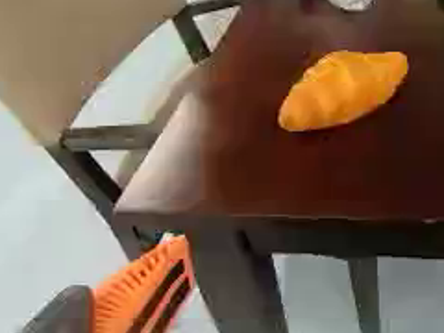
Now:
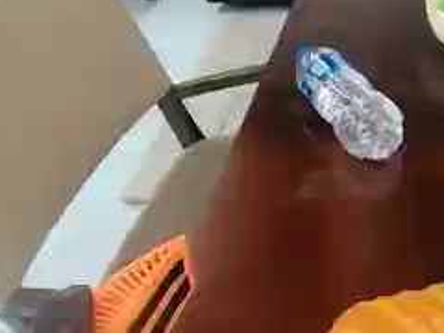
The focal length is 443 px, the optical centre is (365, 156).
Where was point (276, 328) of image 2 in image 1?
[276, 83]
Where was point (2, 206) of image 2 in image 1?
[61, 54]
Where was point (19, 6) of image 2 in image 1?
out of view
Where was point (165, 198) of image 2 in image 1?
[181, 90]
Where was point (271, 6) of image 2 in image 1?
out of view
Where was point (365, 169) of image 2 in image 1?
[344, 20]
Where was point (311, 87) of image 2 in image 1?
out of view
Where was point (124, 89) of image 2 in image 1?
out of view
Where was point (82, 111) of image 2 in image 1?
out of view
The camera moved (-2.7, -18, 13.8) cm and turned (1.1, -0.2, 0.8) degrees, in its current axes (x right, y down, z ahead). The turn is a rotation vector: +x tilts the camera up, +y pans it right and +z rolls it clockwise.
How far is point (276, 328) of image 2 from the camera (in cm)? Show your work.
Match in image 1: (276, 83)
Lens distortion: small
Without the rotation = (276, 83) rotated by (-1.1, 0.2, -0.8) degrees = (277, 93)
Disparity in y = 93 − 328 = -235 px
Pixels from centre = 93 − 156 = -63 px
Depth = (focal length × move down − pixels from centre × move ahead) ÷ disparity = (443 × (-18) − (-63) × 13.8) ÷ (-235) = (-7974 − (-869.4)) ÷ (-235) = -7104.6 ÷ (-235) = 30.2 cm
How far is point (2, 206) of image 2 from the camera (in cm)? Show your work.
Match in image 1: (61, 54)
Lens distortion: small
Without the rotation = (61, 54) rotated by (-1.1, 0.2, -0.8) degrees = (63, 67)
Disparity in y = 67 − 206 = -139 px
Pixels from centre = 67 − 156 = -89 px
Depth = (focal length × move down − pixels from centre × move ahead) ÷ disparity = (443 × (-18) − (-89) × 13.8) ÷ (-139) = (-7974 − (-1228.2)) ÷ (-139) = -6745.8 ÷ (-139) = 48.5 cm
